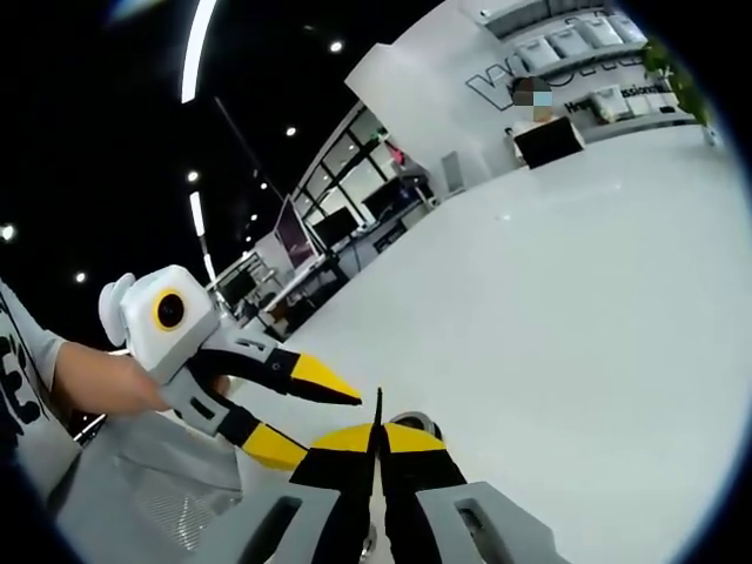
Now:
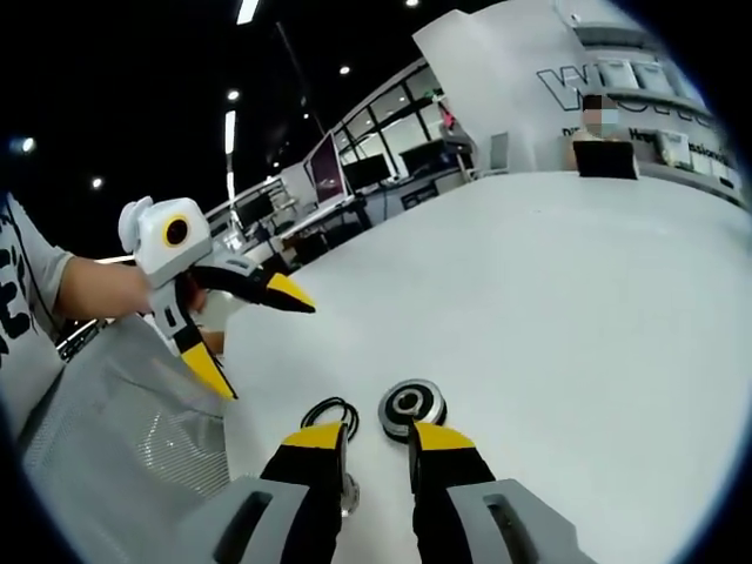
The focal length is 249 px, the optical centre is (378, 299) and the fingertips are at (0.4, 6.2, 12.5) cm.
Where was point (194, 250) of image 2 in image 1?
[198, 329]
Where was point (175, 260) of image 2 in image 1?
[178, 345]
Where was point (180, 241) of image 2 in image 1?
[177, 321]
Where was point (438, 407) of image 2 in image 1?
[429, 431]
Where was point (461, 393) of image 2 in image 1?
[455, 413]
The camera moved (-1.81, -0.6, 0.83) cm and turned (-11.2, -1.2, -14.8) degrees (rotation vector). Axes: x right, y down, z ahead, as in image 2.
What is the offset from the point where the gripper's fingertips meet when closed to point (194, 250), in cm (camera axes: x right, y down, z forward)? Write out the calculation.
In image 1: (198, 329)
Lens distortion: too large to triangulate
Depth by eye ≈ 17.9 cm
Right of the camera ≈ -16.7 cm
Down from the camera ≈ -4.4 cm
From the fingertips = (right, down, depth) − fingertips = (-16.7, -4.4, 17.9) − (0.4, 6.2, 12.5) = (-17.1, -10.6, 5.4) cm
Would the fingertips close on that exact spot? no
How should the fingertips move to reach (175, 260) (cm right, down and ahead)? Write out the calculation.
In image 1: (178, 345)
Lens distortion: too large to triangulate
Depth by eye ≈ 16.1 cm
Right of the camera ≈ -17.5 cm
Down from the camera ≈ -3.4 cm
From the fingertips = (right, down, depth) − fingertips = (-17.5, -3.4, 16.1) − (0.4, 6.2, 12.5) = (-17.9, -9.6, 3.6) cm
Would the fingertips close on that exact spot? no
